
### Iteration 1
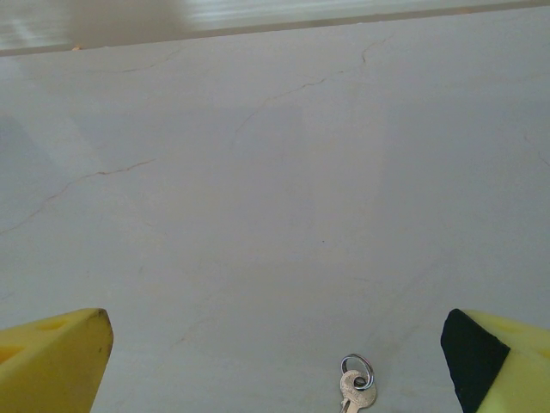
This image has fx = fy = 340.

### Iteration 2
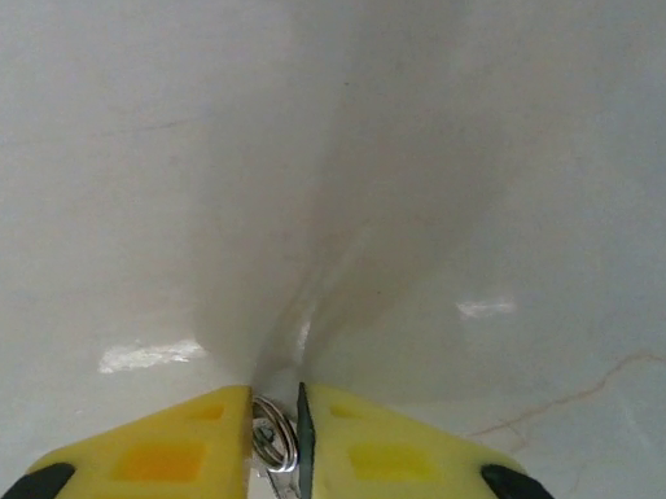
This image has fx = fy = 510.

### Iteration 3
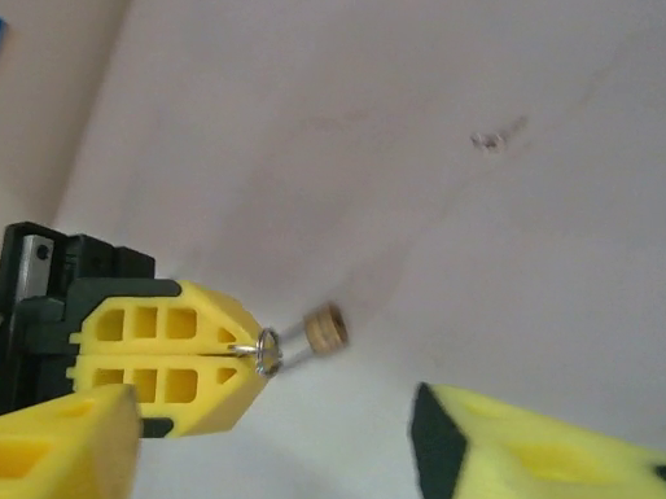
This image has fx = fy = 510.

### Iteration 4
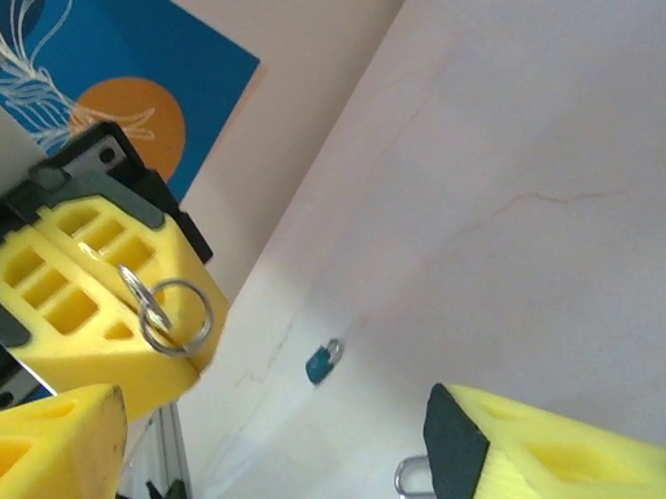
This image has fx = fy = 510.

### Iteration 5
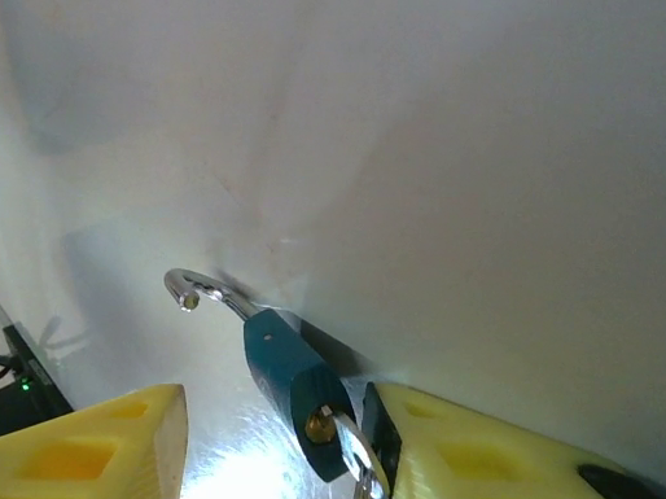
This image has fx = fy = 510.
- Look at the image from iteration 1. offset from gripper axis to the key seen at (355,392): 3 cm right and 7 cm down
